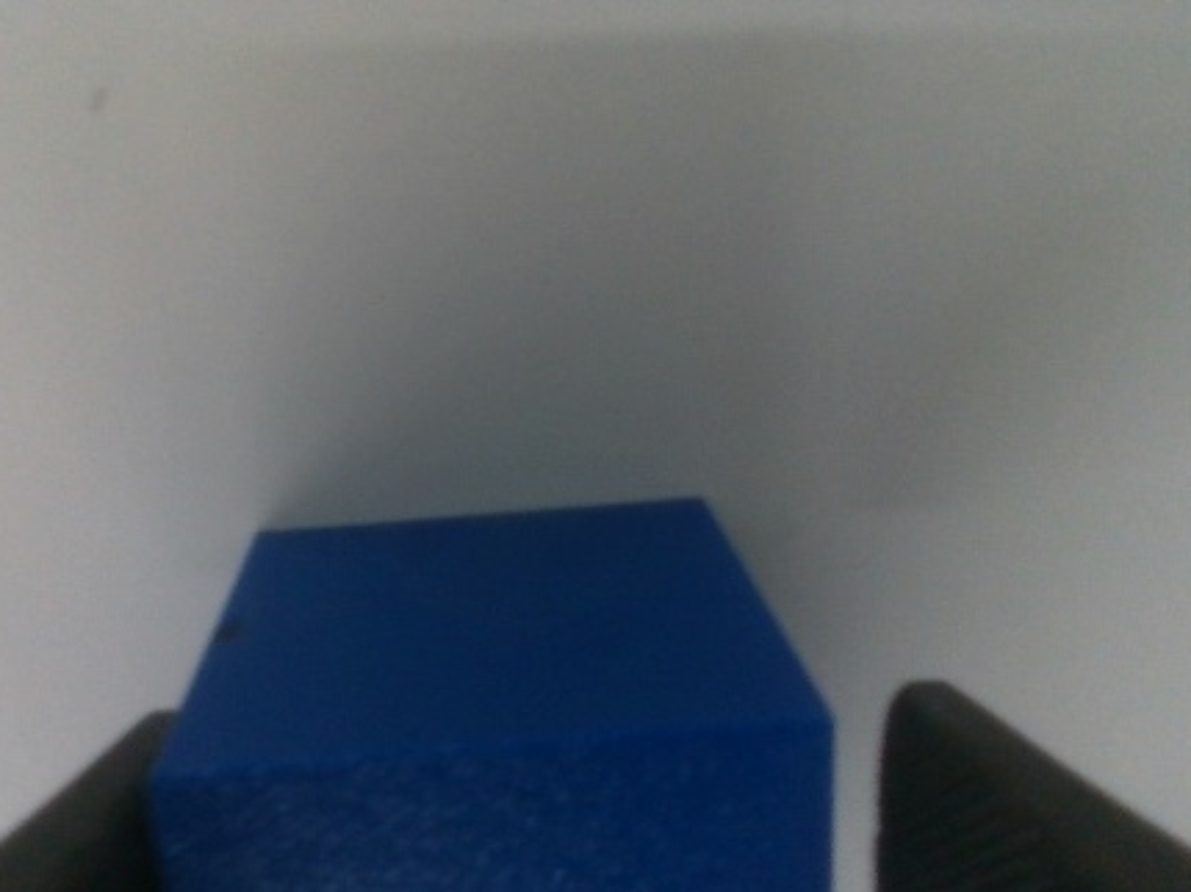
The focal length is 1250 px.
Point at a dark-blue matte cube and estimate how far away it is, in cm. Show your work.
Location: (491, 782)
Opposite edges: (170, 739), (829, 739)
Size in pixels = 829 - 170 = 659 px
Real size ~ 4.5 cm
Distance from the camera = focal length * real size / size in pixels = 1250 * 4.5 / 659 = 8.5 cm
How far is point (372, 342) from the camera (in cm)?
13.3
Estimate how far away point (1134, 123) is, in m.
0.132
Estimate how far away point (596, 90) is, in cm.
12.7
